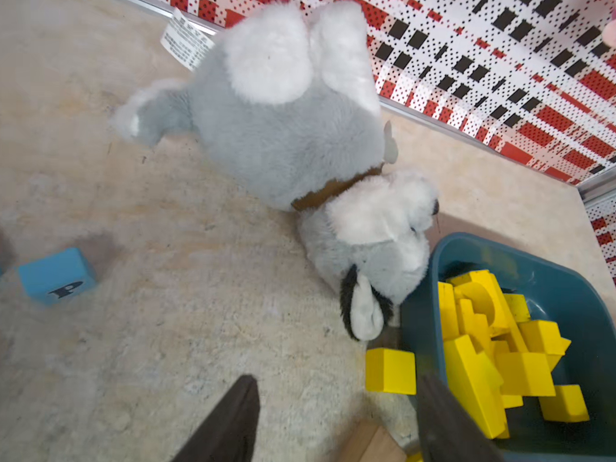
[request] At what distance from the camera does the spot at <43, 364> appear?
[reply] 0.198 meters
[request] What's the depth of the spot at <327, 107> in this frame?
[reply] 0.214 meters
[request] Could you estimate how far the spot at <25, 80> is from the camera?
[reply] 0.257 meters
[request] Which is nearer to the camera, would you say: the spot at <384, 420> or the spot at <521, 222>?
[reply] the spot at <384, 420>
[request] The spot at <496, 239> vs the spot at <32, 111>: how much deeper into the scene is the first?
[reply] 0.138 meters
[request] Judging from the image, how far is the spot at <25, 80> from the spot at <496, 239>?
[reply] 0.511 meters
